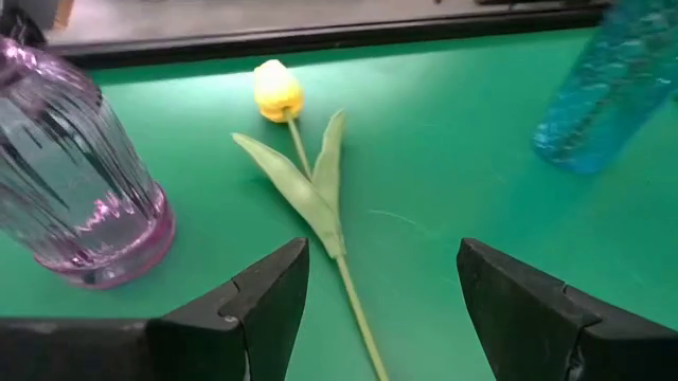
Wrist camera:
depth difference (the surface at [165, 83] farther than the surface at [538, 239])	73 mm.
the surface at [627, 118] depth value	209 mm.
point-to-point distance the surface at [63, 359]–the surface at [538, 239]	231 mm.
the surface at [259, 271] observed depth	81 mm.
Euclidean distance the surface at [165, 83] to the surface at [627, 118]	333 mm.
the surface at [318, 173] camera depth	211 mm.
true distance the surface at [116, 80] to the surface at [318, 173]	201 mm.
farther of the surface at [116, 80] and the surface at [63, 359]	The surface at [116, 80].
